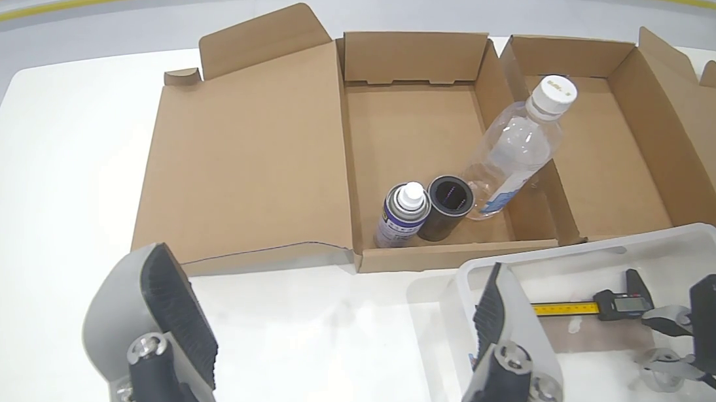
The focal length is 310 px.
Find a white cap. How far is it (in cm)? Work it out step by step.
Location: (553, 96)
Edges: (537, 111), (569, 79)
Span in pixels = sqrt((569 - 537)^2 + (111 - 79)^2) = 45 px
Real span ≈ 3.5 cm
Depth = focal length * real span / span in pixels = 310 * 3.5 / 45 = 24.1 cm
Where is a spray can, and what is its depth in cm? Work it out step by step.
Location: (408, 201)
Edges: (383, 210), (423, 222)
Span in pixels = sqrt((423 - 383)^2 + (222 - 210)^2) = 42 px
Real span ≈ 4.0 cm
Depth = focal length * real span / span in pixels = 310 * 4.0 / 42 = 29.5 cm
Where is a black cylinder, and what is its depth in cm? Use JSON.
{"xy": [451, 197], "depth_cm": 34.3}
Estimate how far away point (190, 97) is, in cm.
45.4
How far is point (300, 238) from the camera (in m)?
0.329
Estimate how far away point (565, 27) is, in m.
1.767
